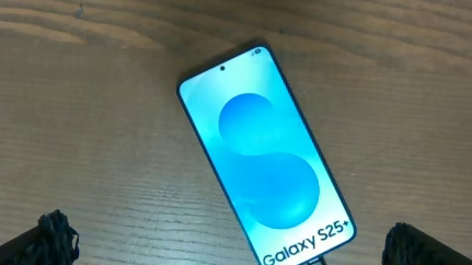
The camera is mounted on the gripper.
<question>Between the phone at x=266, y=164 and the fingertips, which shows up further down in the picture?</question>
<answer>the fingertips</answer>
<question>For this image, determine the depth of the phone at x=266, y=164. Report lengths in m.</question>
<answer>0.257 m</answer>
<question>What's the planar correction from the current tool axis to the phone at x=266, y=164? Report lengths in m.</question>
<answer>0.028 m to the right, 0.071 m down</answer>
